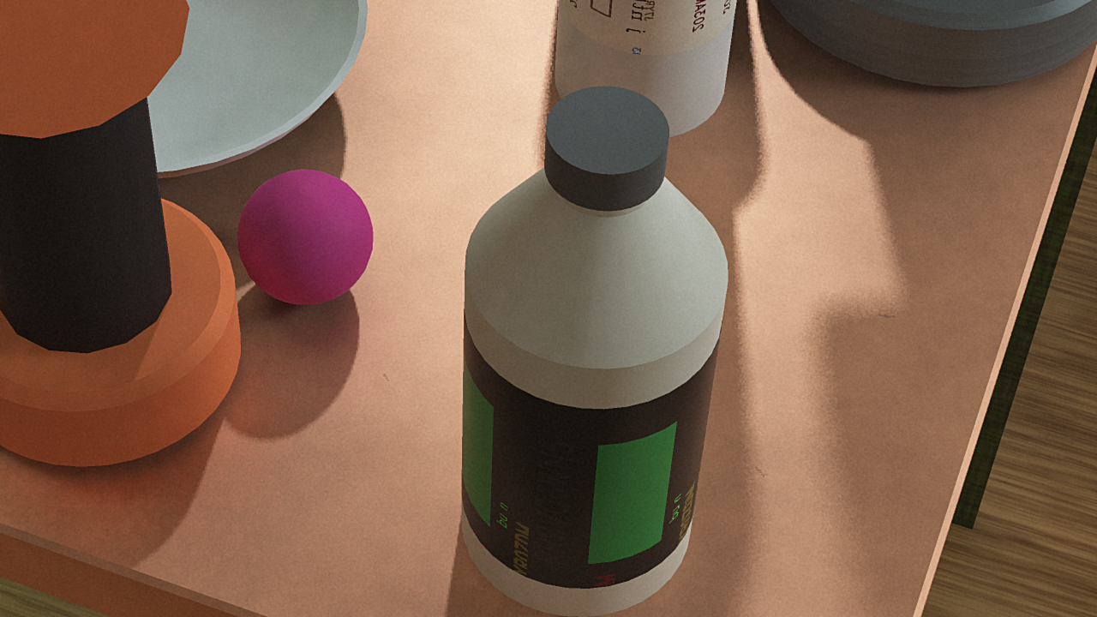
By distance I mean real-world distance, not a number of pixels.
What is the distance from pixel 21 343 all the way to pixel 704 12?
0.244 metres

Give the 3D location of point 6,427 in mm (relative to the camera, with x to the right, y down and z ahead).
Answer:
(-160, 35, 669)

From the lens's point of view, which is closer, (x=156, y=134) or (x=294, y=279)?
(x=294, y=279)

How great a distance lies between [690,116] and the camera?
0.776 m

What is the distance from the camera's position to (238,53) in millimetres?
792

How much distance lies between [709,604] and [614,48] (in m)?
0.196

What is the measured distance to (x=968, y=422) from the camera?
0.704 m

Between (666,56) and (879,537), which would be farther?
(666,56)

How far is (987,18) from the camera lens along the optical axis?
774mm

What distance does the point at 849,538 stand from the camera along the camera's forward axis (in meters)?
0.674

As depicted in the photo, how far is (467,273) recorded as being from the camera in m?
0.583

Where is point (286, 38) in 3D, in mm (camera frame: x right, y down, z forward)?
(-92, -94, 793)

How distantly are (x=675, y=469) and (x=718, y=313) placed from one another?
0.055 metres

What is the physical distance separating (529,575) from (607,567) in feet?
0.076

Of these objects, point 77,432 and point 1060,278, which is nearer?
point 77,432

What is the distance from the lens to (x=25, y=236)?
626 millimetres

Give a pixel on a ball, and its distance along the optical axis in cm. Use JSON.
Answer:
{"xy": [305, 236], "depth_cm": 69.3}

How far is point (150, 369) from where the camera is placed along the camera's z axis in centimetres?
66.1
